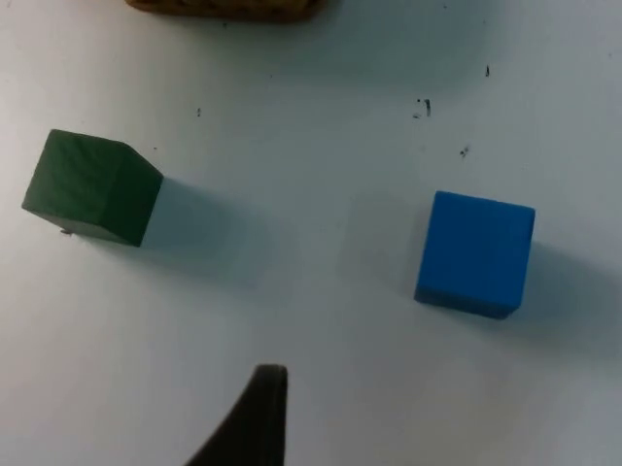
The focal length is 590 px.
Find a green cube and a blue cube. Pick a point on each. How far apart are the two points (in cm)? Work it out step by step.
Green cube: at (90, 187), depth ≈ 32.8 cm
Blue cube: at (475, 252), depth ≈ 28.7 cm
Difference in the image plane ≈ 20.4 cm
Depth difference = 32.8 - 28.7 = 4.1 cm
Distance = √(difference in the image plane² + depth difference²) = √(20.4² + 4.1²) = 20.8 cm
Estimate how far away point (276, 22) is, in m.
0.395
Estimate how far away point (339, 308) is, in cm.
34.1
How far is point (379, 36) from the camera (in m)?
0.383
